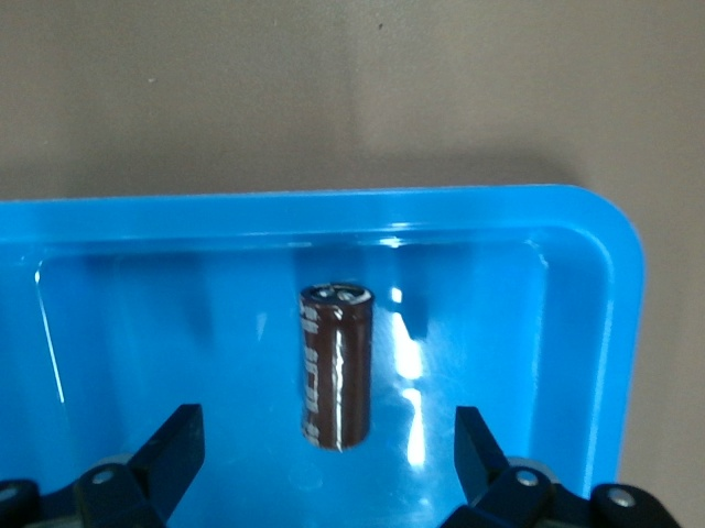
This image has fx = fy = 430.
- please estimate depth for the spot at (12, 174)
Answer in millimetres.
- Roughly 168 millimetres.
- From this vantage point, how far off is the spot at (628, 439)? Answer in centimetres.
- Maybe 20.6 centimetres.
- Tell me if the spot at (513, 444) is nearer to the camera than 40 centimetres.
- yes
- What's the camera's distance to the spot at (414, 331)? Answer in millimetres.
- 187 millimetres from the camera.
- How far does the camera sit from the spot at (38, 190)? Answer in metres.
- 0.170 metres, roughly.
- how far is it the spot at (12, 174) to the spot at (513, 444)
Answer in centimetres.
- 24.6 centimetres or so.
